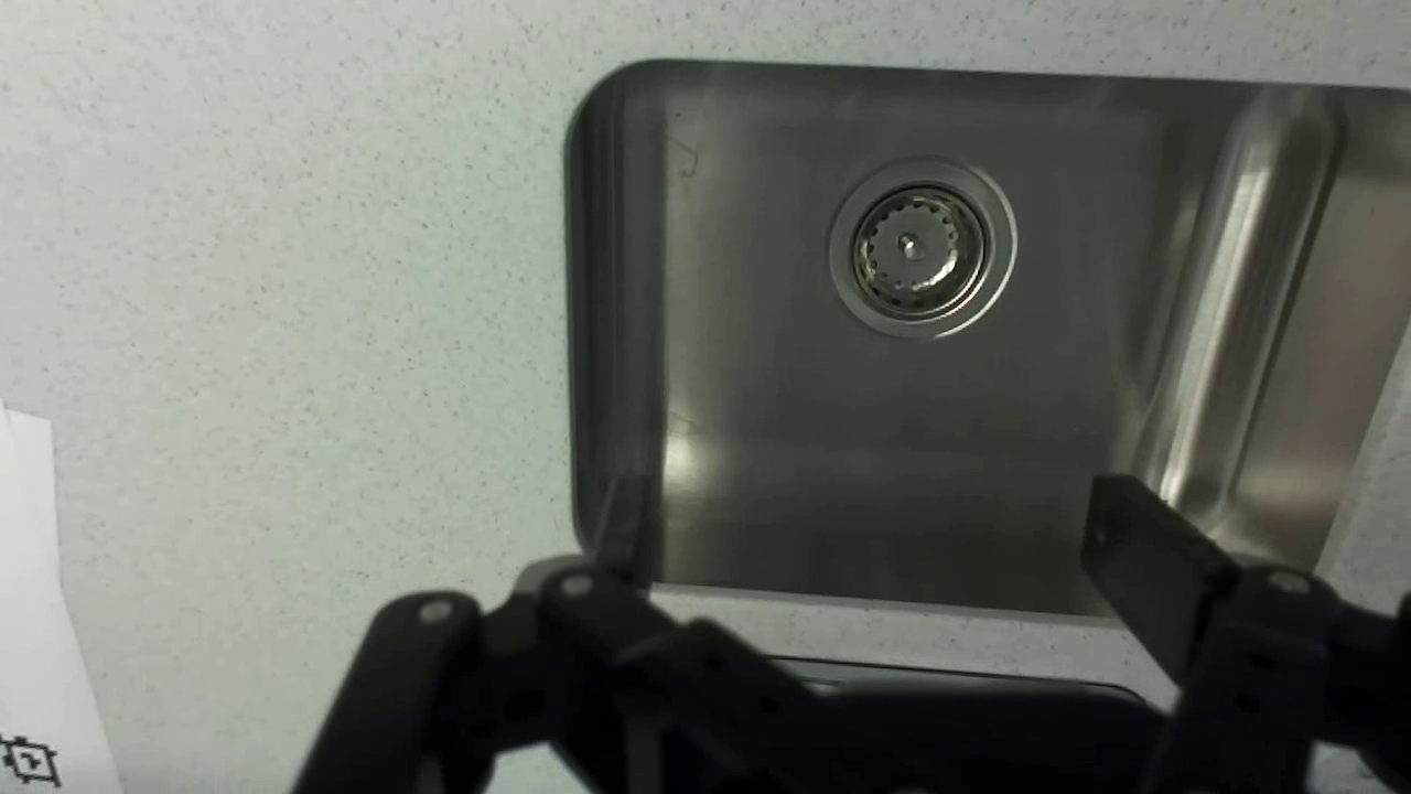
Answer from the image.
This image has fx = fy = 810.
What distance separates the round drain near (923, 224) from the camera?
~52.2 cm
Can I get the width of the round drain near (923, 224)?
~11.8 cm
